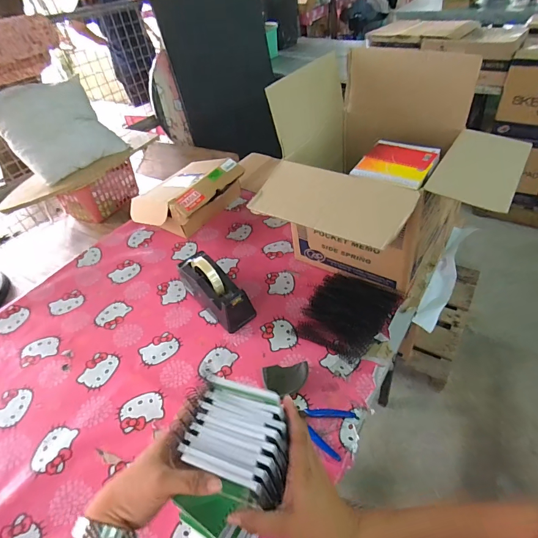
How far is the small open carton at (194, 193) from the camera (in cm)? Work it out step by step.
Opposite edges: (140, 224), (239, 163)
Real size ≈ 36.6 cm
Apparent size = √((239 − 140)² + (224 − 163)²) = 116 px
Focal length ≈ 350 px
Depth = focal length × real size ÷ apparent size = 350 × 36.6 ÷ 116 = 110.4 cm
